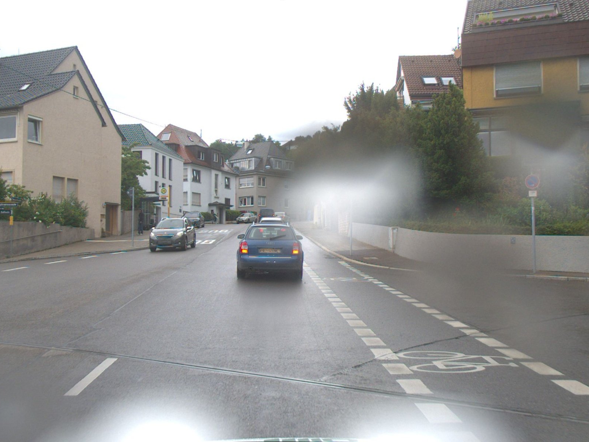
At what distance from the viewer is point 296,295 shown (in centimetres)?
1231

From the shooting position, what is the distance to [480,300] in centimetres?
1219

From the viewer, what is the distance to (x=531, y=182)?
61.5ft

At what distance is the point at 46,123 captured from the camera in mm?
33577

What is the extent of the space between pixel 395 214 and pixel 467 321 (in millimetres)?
19027

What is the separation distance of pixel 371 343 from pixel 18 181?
2942 centimetres

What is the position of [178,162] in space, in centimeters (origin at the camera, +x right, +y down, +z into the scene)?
(-1369, -656, 6983)

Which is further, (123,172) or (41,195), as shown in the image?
(123,172)

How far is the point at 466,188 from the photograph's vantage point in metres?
21.7

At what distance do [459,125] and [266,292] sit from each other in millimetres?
11260

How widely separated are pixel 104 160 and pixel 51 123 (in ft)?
26.4

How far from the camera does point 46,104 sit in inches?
1324

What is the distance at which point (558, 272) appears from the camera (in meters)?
19.0

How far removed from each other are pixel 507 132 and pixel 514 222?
6392mm

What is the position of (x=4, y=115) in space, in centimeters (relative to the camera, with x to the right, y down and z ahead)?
(-1603, -558, 3248)

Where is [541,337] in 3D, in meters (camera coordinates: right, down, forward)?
(3.32, 1.50, 8.09)

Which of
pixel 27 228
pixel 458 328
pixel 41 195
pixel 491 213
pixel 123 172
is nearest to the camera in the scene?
pixel 458 328

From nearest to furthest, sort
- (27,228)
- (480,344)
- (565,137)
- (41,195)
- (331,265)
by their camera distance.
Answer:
(480,344)
(331,265)
(565,137)
(27,228)
(41,195)

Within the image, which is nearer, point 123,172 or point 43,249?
point 43,249

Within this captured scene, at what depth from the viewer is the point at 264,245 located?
14.4 metres

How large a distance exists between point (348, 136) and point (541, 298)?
25140 mm

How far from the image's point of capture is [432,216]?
24.2m

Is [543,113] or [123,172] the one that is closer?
[543,113]
